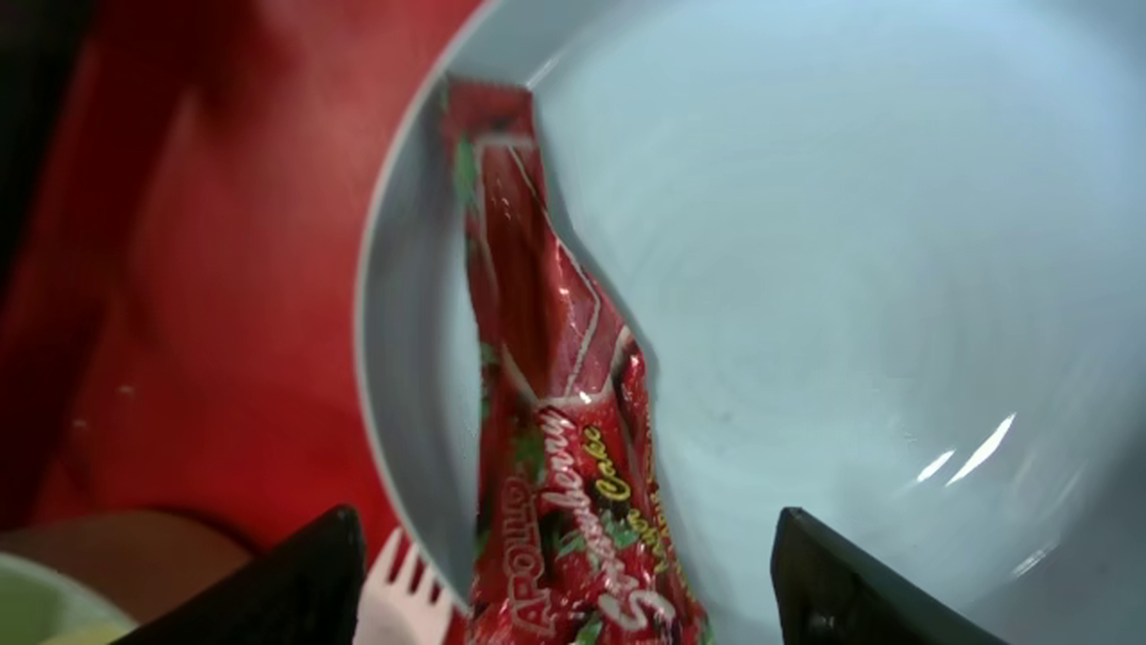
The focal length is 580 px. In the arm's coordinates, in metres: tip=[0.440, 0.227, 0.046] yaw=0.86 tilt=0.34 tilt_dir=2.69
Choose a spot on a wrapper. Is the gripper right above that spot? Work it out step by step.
Wrapper: pixel (579, 576)
Where the gripper would land: (580, 467)
Offset right in the picture ~ 0.000 m
Offset up in the picture ~ -0.023 m
Picture right, in the arm's axes = (cos(yaw), sin(yaw)) = (cos(0.86), sin(0.86)) = (0.652, 0.758)
Picture up, in the arm's axes = (-sin(yaw), cos(yaw)) = (-0.758, 0.652)
Move = offset right * picture right + offset up * picture up = 0.000 * (0.652, 0.758) + (-0.023) * (-0.758, 0.652) = (0.017, -0.015) m
Goal = tip + move = (0.440, 0.227) + (0.017, -0.015) = (0.457, 0.212) m
Length of the move = sqrt(0.017**2 + (-0.015)**2) = 0.023 m
Lined up (within 0.02 m)? 0.023 >= 0.02, so no
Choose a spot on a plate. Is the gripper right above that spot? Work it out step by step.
Plate: pixel (849, 169)
Where the gripper would land: (580, 467)
Offset right in the picture ~ 0.057 m
Offset up in the picture ~ 0.065 m
Picture right, in the arm's axes = (cos(yaw), sin(yaw)) = (cos(0.86), sin(0.86)) = (0.652, 0.758)
Picture up, in the arm's axes = (-sin(yaw), cos(yaw)) = (-0.758, 0.652)
Move = offset right * picture right + offset up * picture up = 0.057 * (0.652, 0.758) + 0.065 * (-0.758, 0.652) = (-0.012, 0.086) m
Goal = tip + move = (0.440, 0.227) + (-0.012, 0.086) = (0.428, 0.313) m
Length of the move = sqrt((-0.012)**2 + 0.086**2) = 0.087 m
Lined up (within 0.02 m)? 0.087 >= 0.02, so no
